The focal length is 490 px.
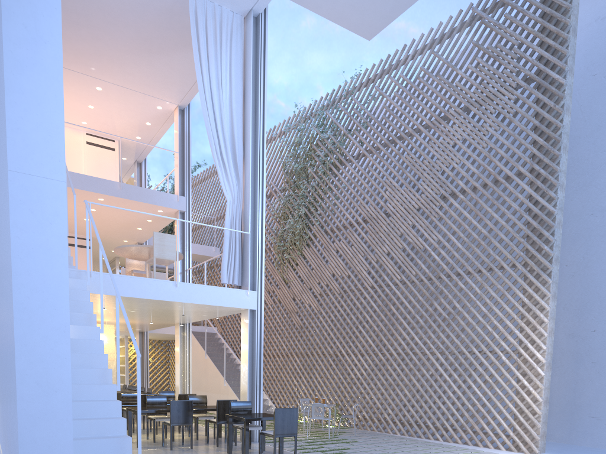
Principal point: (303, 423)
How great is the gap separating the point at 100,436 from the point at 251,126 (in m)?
3.17

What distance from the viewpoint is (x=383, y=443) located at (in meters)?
4.68

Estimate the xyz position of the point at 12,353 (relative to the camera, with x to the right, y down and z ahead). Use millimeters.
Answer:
(-1195, -283, 2001)

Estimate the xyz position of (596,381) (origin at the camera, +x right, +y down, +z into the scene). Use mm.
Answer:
(2879, -402, 4770)

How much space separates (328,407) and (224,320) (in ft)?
13.0

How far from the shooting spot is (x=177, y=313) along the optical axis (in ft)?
15.9

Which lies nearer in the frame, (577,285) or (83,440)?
(83,440)

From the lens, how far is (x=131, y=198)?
549 cm

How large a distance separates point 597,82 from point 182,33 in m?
3.94

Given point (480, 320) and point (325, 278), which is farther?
point (325, 278)

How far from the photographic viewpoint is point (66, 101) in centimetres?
565

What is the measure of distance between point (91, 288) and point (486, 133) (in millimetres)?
3742

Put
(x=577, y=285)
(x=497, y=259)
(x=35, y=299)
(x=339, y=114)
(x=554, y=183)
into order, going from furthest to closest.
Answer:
(x=339, y=114) → (x=577, y=285) → (x=497, y=259) → (x=554, y=183) → (x=35, y=299)

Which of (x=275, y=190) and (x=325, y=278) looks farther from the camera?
(x=275, y=190)

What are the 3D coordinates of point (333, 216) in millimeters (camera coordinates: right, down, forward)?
(379, -2568, 6049)

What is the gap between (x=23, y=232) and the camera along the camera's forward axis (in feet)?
5.93

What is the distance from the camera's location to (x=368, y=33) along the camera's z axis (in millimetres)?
4725

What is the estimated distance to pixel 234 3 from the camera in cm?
408

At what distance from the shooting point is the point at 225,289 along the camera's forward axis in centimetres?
426

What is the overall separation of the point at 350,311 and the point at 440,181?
1.69 m

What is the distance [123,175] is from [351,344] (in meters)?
4.96

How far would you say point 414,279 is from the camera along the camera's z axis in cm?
515

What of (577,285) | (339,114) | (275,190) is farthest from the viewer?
(275,190)
